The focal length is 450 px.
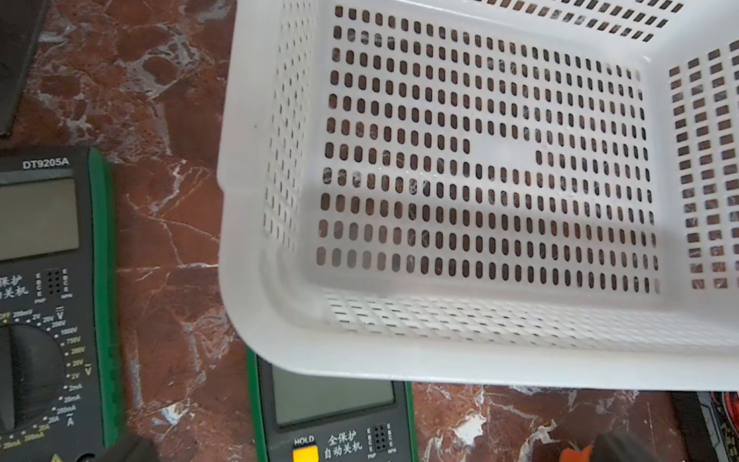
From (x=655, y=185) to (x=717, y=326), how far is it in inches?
4.19

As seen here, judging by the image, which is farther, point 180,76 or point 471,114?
point 471,114

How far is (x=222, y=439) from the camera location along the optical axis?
0.823ft

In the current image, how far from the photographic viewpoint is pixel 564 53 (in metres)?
0.34

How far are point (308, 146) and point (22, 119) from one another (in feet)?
0.52

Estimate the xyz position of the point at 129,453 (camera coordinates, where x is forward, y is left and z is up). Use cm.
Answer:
(9.1, 4.7, -4.0)

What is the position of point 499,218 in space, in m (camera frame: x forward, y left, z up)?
(0.305, -0.089, 0.008)

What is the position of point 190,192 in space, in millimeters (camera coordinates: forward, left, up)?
(266, 105, 22)

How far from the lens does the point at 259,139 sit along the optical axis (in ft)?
0.58

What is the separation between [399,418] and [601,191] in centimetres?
21.3

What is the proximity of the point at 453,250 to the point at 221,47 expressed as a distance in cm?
19.3

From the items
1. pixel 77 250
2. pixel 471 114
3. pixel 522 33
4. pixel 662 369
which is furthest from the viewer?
pixel 522 33

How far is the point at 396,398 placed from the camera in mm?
248

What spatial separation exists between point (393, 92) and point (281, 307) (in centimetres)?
18.2

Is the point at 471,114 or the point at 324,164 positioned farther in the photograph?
the point at 471,114

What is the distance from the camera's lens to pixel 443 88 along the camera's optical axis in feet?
1.02

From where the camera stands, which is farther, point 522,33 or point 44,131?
point 522,33

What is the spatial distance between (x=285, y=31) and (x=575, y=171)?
23.2 cm

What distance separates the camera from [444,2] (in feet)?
1.03

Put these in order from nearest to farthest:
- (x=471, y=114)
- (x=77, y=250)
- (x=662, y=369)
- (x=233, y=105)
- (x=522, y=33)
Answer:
(x=233, y=105), (x=662, y=369), (x=77, y=250), (x=471, y=114), (x=522, y=33)

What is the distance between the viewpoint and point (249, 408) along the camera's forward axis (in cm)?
25.7

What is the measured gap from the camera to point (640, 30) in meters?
0.34

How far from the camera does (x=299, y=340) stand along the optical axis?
0.17 m
